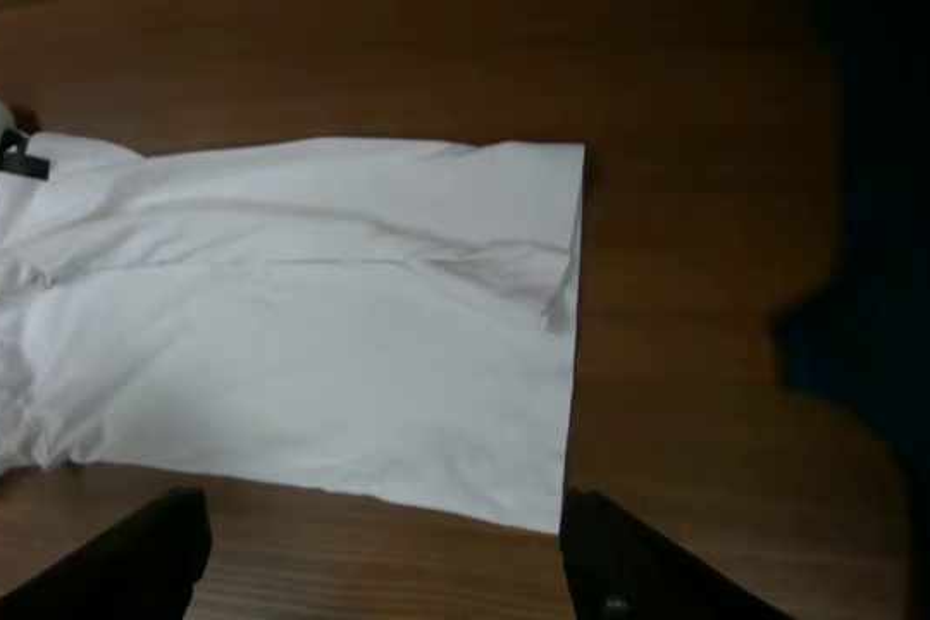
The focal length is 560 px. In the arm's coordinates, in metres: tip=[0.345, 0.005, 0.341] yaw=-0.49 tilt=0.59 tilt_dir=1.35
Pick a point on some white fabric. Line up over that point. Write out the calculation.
White fabric: at (264, 312)
Spot straight below the gripper: (465, 415)
Error right in the image ≈ -0.172 m
Error up in the image ≈ 0.085 m
Image right, in the arm's axes = (cos(yaw), sin(yaw)) = (cos(-0.49), sin(-0.49)) = (0.882, -0.471)
Image up, in the arm's axes = (-sin(yaw), cos(yaw)) = (0.471, 0.882)
Move = error right * image right + error up * image up = -0.172 * (0.882, -0.471) + 0.085 * (0.471, 0.882) = (-0.112, 0.156) m
New position = tip + move = (0.345, 0.005) + (-0.112, 0.156) = (0.233, 0.161) m
Length of the move = sqrt((-0.112)^2 + 0.156^2) = 0.192 m
Already lined up (within 0.02 m)? 0.192 >= 0.02, so no
